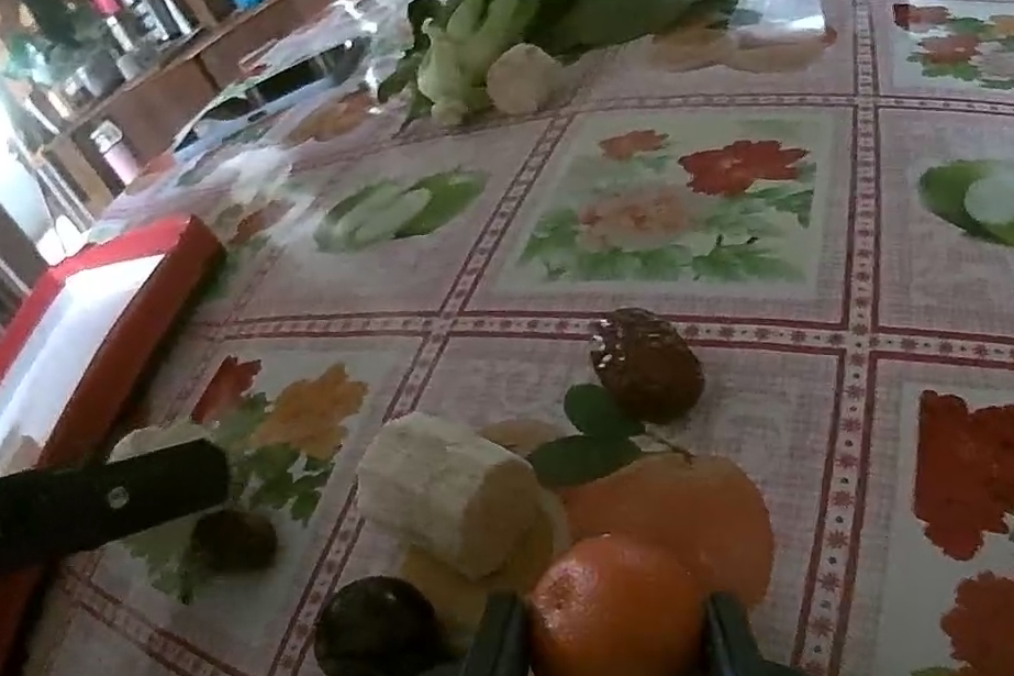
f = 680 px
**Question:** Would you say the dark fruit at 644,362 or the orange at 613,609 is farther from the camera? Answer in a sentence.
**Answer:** In this photo, of the dark fruit at 644,362 and the orange at 613,609, the more distant one is the dark fruit.

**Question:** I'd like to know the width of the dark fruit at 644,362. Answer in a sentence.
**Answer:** A grasp on the dark fruit at 644,362 requires a jaw opening of about 0.8 inches.

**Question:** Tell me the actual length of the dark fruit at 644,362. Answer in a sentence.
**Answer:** The estimate for the length of the dark fruit at 644,362 is 1.2 inches.

